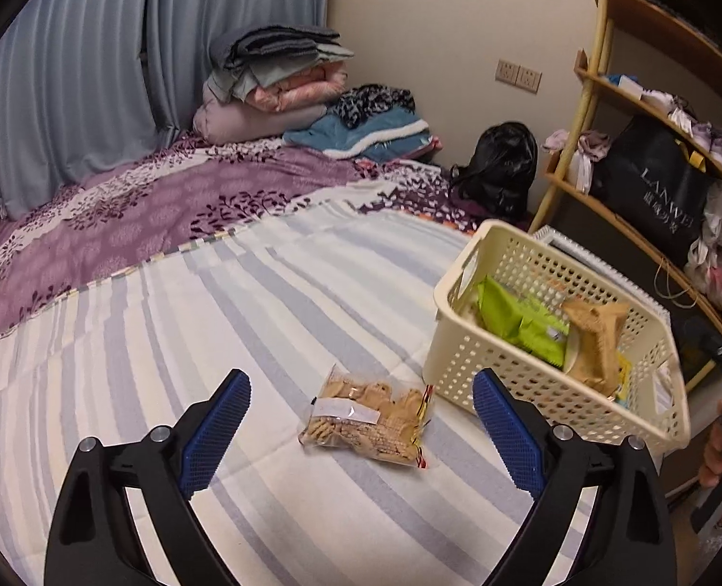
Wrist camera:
Q: Which has the lower depth value, the point at column 130, row 425 or the point at column 267, row 201?
A: The point at column 130, row 425.
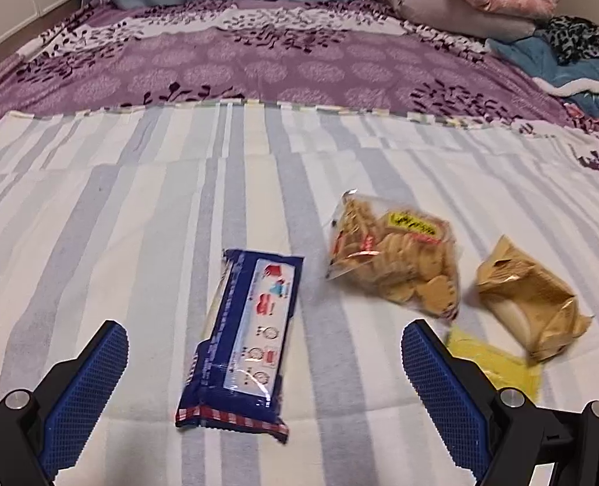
Q: Which has the lower depth value, the point at column 141, row 23 or the point at column 37, row 46?
A: The point at column 37, row 46.
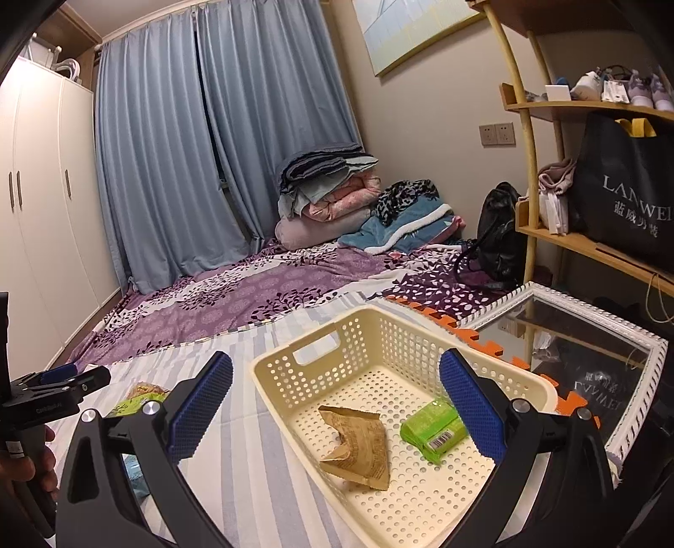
Q: Which has the lower depth value, the point at column 290, row 276 or the point at column 213, row 321?
A: The point at column 213, row 321.
